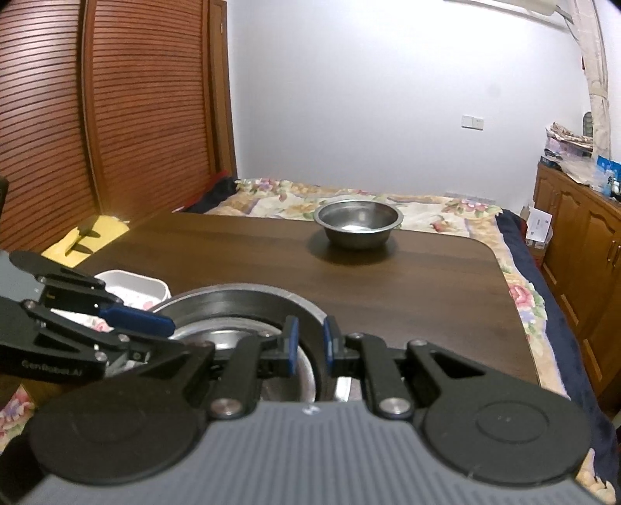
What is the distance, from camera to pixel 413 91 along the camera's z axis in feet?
5.264

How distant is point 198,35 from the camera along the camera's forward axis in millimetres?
970

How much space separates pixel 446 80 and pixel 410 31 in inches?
16.60

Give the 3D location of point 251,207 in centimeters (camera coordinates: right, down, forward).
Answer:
(-27.7, -21.2, 122.4)

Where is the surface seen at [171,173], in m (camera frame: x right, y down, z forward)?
(-0.615, -0.355, 1.081)

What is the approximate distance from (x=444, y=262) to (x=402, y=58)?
1.825 meters

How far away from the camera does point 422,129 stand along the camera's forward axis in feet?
5.629

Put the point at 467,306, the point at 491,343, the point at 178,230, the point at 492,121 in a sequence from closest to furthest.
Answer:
the point at 491,343, the point at 467,306, the point at 178,230, the point at 492,121

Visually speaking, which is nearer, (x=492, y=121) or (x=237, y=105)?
(x=492, y=121)

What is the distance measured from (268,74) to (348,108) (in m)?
0.683

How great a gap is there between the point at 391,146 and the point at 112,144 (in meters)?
1.704

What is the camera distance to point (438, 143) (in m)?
1.725

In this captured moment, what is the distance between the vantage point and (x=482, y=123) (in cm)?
153.8

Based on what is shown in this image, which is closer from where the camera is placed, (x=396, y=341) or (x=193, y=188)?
(x=396, y=341)

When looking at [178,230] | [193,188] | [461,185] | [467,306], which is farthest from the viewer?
[461,185]

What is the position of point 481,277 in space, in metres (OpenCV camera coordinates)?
(0.205, 0.027, 0.304)

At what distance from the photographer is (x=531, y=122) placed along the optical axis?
1375mm

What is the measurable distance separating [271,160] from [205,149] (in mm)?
983

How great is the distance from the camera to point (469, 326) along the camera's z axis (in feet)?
0.780

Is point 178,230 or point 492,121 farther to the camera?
point 492,121

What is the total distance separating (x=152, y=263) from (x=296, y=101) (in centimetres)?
191.1

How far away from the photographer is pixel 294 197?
4.474 feet

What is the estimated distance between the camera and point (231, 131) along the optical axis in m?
2.056
